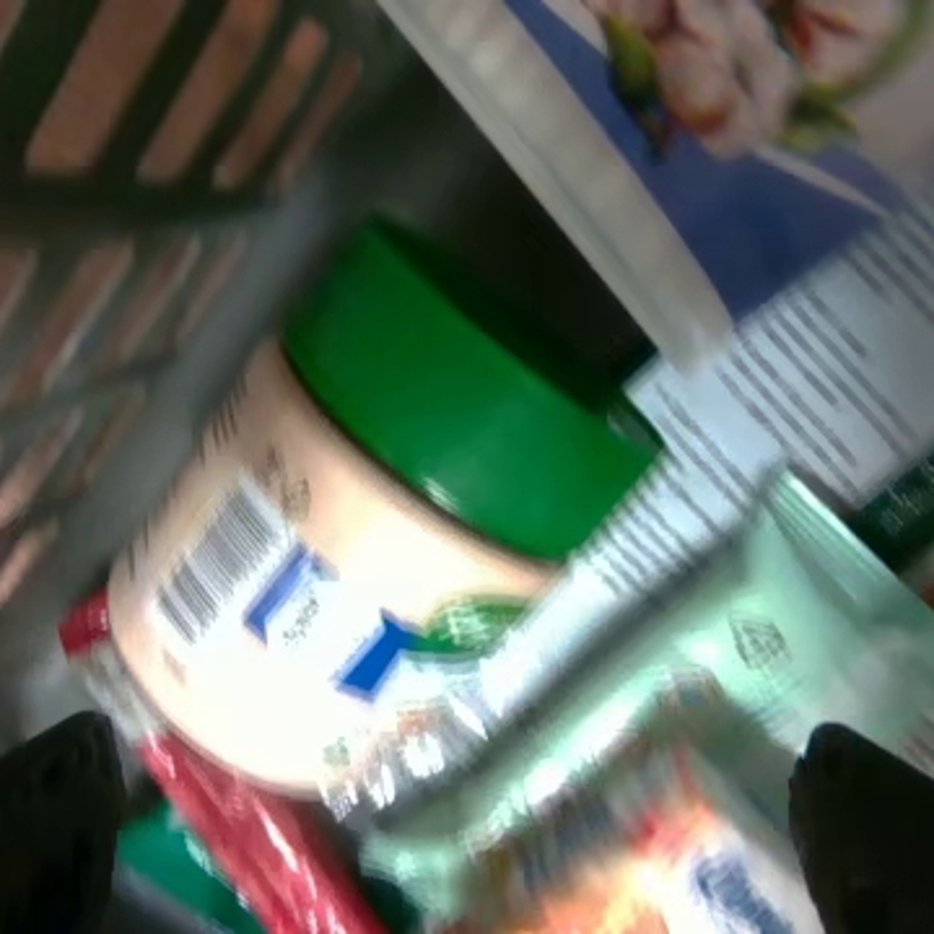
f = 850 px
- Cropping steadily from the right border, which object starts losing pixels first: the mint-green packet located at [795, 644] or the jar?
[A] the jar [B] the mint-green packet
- [B]
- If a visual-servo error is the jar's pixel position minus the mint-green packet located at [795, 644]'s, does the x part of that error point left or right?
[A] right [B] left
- [B]
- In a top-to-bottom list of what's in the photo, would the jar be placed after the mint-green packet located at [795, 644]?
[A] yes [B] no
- [B]
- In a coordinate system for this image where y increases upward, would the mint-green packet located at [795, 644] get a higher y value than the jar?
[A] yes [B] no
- [B]
